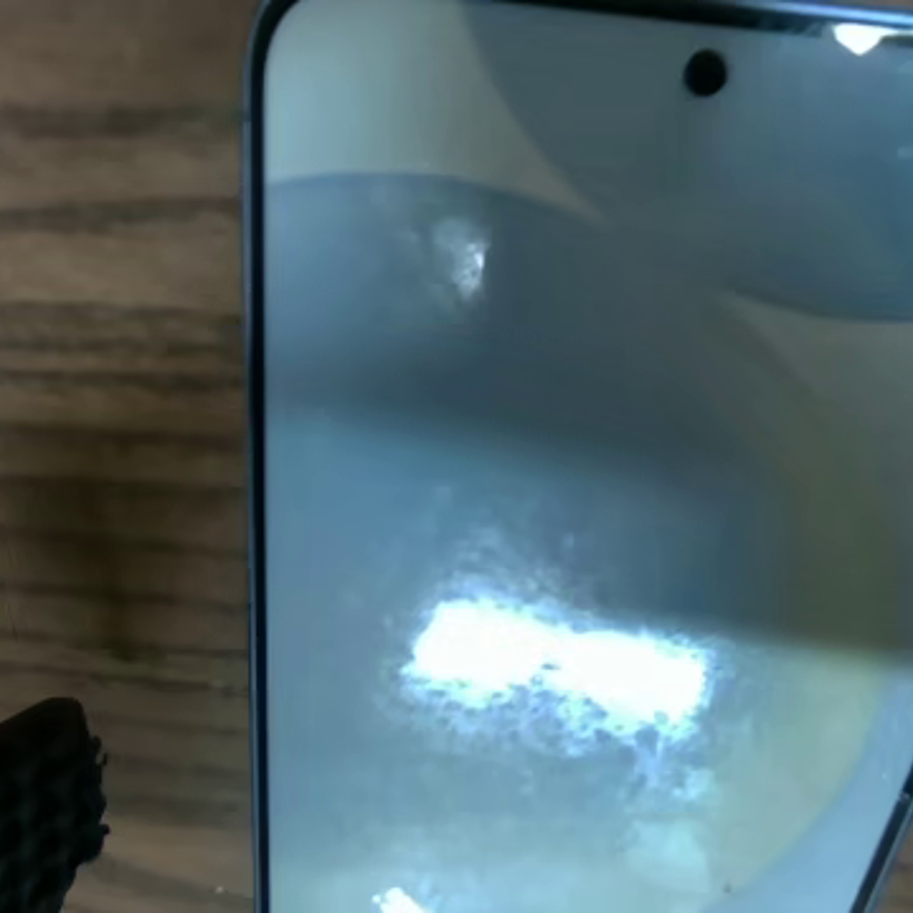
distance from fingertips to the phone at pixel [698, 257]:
5.9 centimetres
